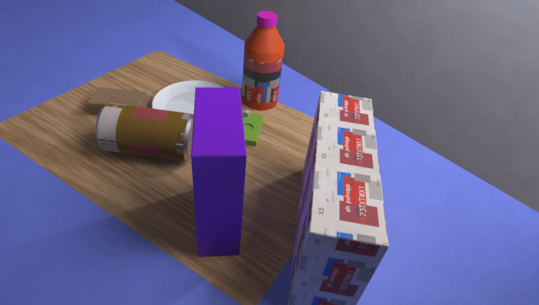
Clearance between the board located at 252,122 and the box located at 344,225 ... 81 millimetres
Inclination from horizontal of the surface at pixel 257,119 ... 0 deg
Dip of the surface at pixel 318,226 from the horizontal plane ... 0 deg
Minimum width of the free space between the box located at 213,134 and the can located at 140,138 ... 37 millimetres
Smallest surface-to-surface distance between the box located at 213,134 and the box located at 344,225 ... 60 millimetres
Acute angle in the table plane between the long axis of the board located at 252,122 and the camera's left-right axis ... 82 deg
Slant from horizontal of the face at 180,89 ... 25 deg
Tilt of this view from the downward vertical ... 48 deg
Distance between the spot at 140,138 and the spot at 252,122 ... 179 millimetres
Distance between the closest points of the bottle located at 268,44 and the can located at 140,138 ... 121 millimetres
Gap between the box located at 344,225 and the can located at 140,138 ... 156 millimetres
